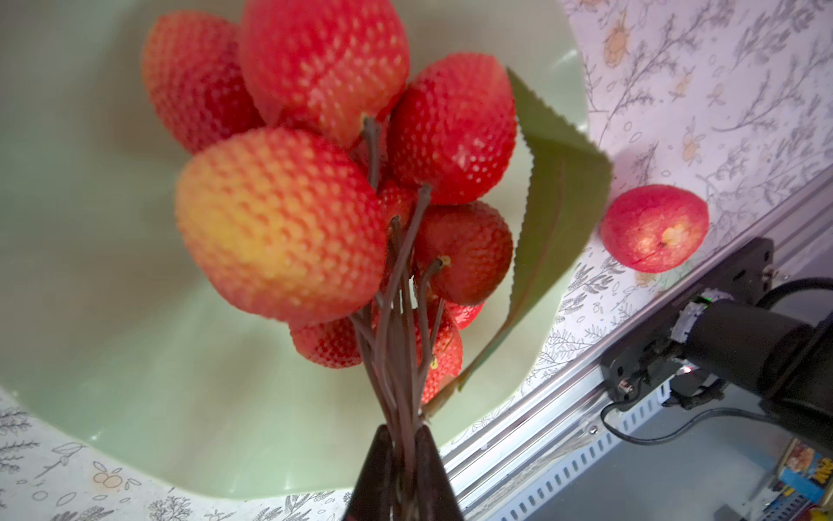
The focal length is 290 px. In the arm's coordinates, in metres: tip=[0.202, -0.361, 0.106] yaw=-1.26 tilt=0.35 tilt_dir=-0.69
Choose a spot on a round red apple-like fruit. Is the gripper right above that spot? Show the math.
Round red apple-like fruit: at (655, 225)
Going straight down, the gripper lands at: (358, 313)
Gap right in the image ≈ 0.177 m
Gap up in the image ≈ 0.051 m
Image right, in the arm's axes = (cos(yaw), sin(yaw)) = (cos(-1.26), sin(-1.26)) = (0.306, -0.952)
Image up, in the arm's axes = (-sin(yaw), cos(yaw)) = (0.952, 0.306)
Move = gap right × image right + gap up × image up = 0.177 × (0.306, -0.952) + 0.051 × (0.952, 0.306) = (0.103, -0.153) m
New position = tip + move = (0.202, -0.361) + (0.103, -0.153) = (0.305, -0.514) m
Distance to move = √(0.103² + (-0.153)²) = 0.184 m
Lined up (within 0.02 m)? 0.184 ≥ 0.02, so no
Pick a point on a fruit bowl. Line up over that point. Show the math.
Fruit bowl: at (178, 380)
Going straight down, the gripper lands at: (358, 313)
Gap right in the image ≈ -0.084 m
Gap up in the image ≈ -0.003 m
Image right, in the arm's axes = (cos(yaw), sin(yaw)) = (cos(-1.26), sin(-1.26)) = (0.306, -0.952)
Image up, in the arm's axes = (-sin(yaw), cos(yaw)) = (0.952, 0.306)
Move = gap right × image right + gap up × image up = -0.084 × (0.306, -0.952) + (-0.003) × (0.952, 0.306) = (-0.029, 0.079) m
New position = tip + move = (0.202, -0.361) + (-0.029, 0.079) = (0.173, -0.282) m
Distance to move = √((-0.029)² + 0.079²) = 0.084 m
Already lined up (within 0.02 m)? 0.084 ≥ 0.02, so no
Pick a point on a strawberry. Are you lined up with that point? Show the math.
Strawberry: at (201, 100)
Going straight down, the gripper lands at: (358, 313)
Gap right in the image ≈ -0.049 m
Gap up in the image ≈ 0.095 m
Image right, in the arm's axes = (cos(yaw), sin(yaw)) = (cos(-1.26), sin(-1.26)) = (0.306, -0.952)
Image up, in the arm's axes = (-sin(yaw), cos(yaw)) = (0.952, 0.306)
Move = gap right × image right + gap up × image up = -0.049 × (0.306, -0.952) + 0.095 × (0.952, 0.306) = (0.075, 0.076) m
New position = tip + move = (0.202, -0.361) + (0.075, 0.076) = (0.277, -0.285) m
Distance to move = √(0.075² + 0.076²) = 0.107 m
Lined up (within 0.02 m)? 0.107 ≥ 0.02, so no
